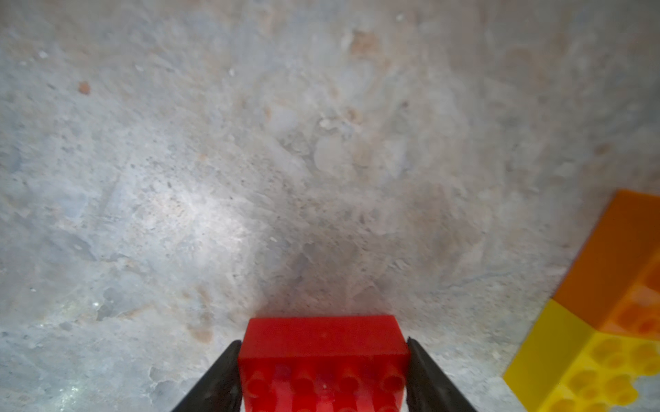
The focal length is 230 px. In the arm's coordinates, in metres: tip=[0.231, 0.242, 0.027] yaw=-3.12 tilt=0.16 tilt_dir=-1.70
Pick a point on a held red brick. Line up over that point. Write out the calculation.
Held red brick: pixel (321, 361)
Where the gripper would land: (322, 348)
Gap right in the picture ≈ 0.000 m
Gap up in the picture ≈ 0.006 m (measured in the arm's xy plane; from this camera angle, the point appears below the landing spot)
Picture right, in the arm's axes = (cos(yaw), sin(yaw)) = (cos(-3.12), sin(-3.12)) = (-1.000, -0.022)
Picture up, in the arm's axes = (-sin(yaw), cos(yaw)) = (0.022, -1.000)
Move = gap right × picture right + gap up × picture up = 0.000 × (-1.000, -0.022) + 0.006 × (0.022, -1.000) = (0.000, -0.006) m
New position = tip + move = (0.231, 0.242) + (0.000, -0.006) = (0.231, 0.236) m
Distance to move = √(0.000² + (-0.006)²) = 0.006 m
Already lined up (within 0.02 m)? 0.006 < 0.02, so yes
